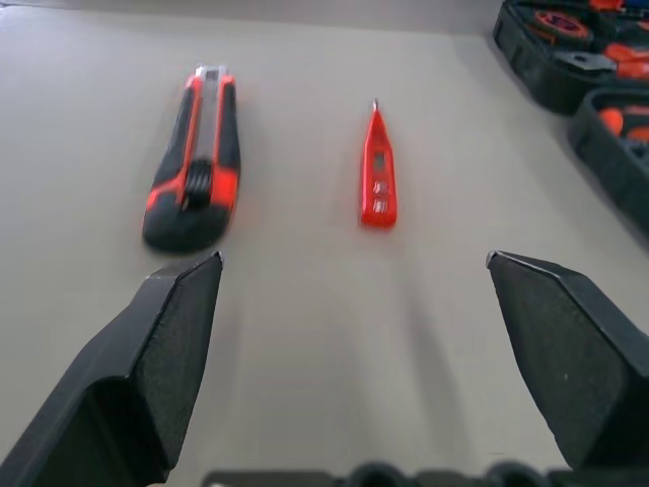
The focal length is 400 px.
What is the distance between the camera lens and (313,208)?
18.7cm

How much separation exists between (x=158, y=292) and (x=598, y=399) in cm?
7.7

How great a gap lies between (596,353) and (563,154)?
21.1 centimetres

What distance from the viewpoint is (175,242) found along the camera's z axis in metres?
0.162

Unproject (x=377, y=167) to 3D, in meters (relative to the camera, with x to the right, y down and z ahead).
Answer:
(0.027, -0.038, 0.202)

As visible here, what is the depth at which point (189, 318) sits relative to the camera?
0.256 feet

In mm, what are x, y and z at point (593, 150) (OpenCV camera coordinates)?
(155, -54, 227)

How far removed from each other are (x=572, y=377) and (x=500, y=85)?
0.880 feet

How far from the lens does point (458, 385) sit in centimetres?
13.5

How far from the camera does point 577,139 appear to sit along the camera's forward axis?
0.239 m

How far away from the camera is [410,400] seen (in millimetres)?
132

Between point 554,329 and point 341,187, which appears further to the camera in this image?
point 341,187

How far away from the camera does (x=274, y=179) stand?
0.196 m

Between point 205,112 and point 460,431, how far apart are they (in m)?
0.188

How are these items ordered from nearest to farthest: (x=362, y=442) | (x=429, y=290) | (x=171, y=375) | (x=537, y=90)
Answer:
(x=171, y=375) → (x=362, y=442) → (x=429, y=290) → (x=537, y=90)

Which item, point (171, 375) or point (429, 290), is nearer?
point (171, 375)

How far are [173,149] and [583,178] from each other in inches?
8.72

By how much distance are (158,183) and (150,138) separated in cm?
4.3

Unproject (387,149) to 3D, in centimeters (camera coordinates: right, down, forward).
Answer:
(3.4, -5.0, 21.3)

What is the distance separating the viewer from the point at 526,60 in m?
0.285

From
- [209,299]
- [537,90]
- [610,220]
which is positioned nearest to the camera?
[209,299]

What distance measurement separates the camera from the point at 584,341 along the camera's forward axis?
0.220 ft

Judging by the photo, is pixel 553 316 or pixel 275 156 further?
pixel 275 156
